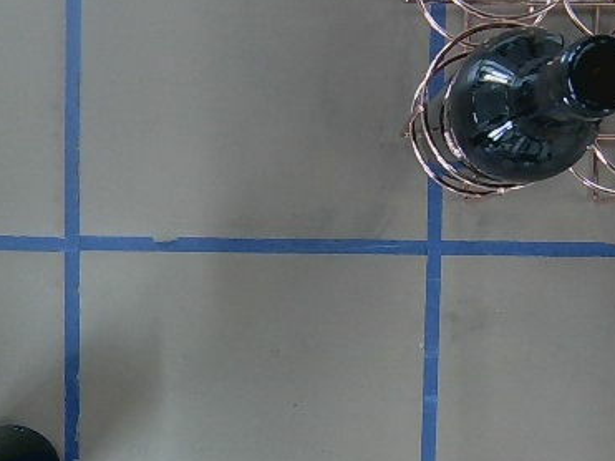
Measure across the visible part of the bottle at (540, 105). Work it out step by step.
Physical size ~ 6.8 cm
Opposite edges: (475, 50), (588, 146)
Apparent size = sqrt((588 - 475)**2 + (146 - 50)**2) = 148 px
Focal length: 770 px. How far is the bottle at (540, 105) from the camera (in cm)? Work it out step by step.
Distance from the camera = focal length * physical size / apparent size = 770 * 6.8 / 148 = 35.4 cm
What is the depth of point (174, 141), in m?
0.516
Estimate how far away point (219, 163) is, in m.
0.517
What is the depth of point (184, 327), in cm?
52.3
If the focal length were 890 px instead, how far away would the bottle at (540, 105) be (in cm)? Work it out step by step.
Distance from the camera = focal length * physical size / apparent size = 890 * 6.8 / 148 = 40.9 cm
